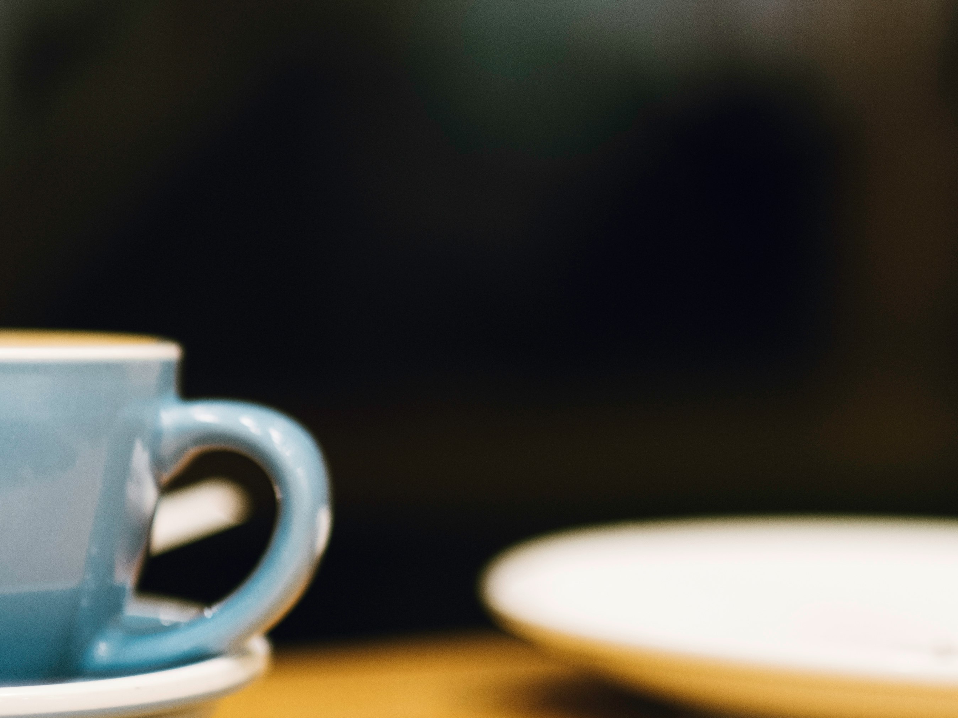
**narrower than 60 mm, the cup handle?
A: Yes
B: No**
A

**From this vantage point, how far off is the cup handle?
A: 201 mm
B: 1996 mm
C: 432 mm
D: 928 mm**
C

